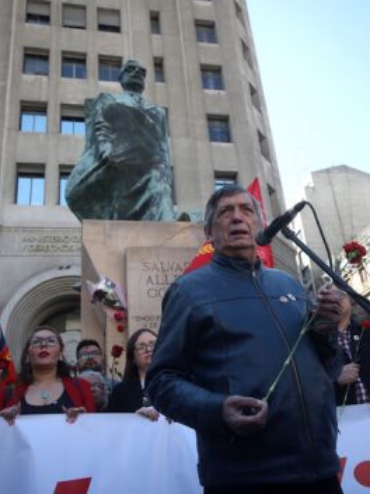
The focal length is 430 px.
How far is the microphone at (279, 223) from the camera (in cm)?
190.4
